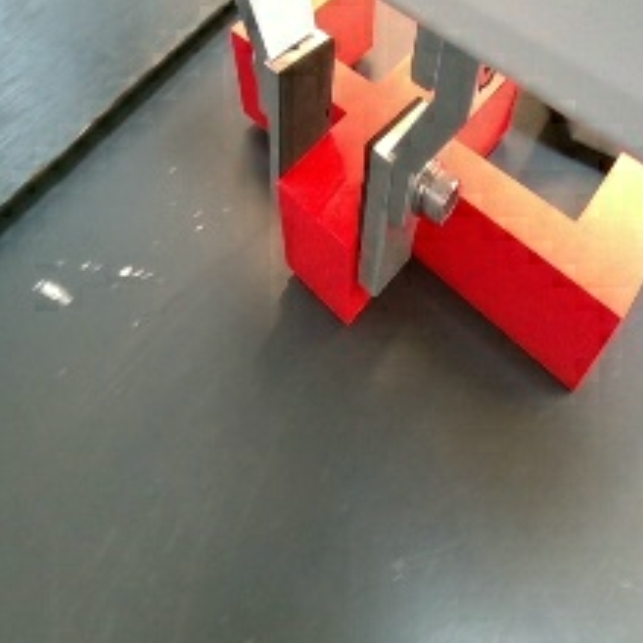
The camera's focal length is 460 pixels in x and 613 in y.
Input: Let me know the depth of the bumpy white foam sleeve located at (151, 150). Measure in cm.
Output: Not found
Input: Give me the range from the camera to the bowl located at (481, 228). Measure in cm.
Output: Can't see any bowl
Input: Does the camera see the dark worktop located at (206, 494) at a greater distance than the spot at pixel (151, 86)?
Output: Nope
